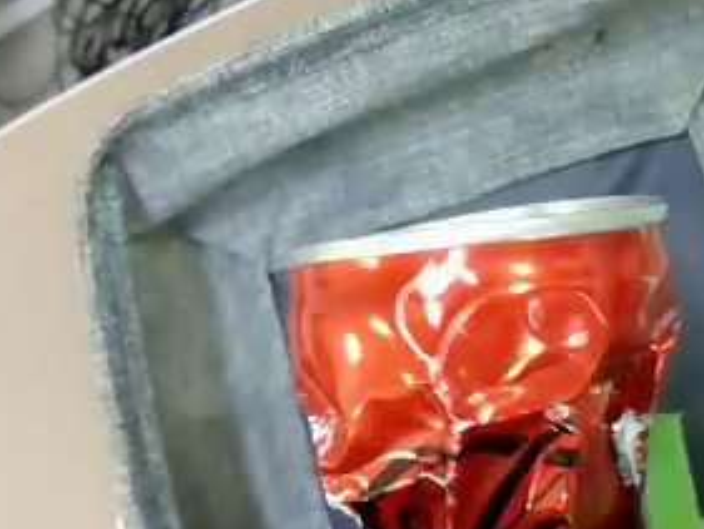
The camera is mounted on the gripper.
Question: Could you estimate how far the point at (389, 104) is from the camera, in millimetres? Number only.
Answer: 296

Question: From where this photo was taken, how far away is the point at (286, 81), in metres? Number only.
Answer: 0.284

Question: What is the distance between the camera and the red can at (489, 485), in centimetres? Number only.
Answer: 11.8

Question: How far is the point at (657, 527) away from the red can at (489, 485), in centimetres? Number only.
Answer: 2.3

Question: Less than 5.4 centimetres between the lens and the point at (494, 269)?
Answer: No.

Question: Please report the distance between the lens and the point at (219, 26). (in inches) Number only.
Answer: 15.0

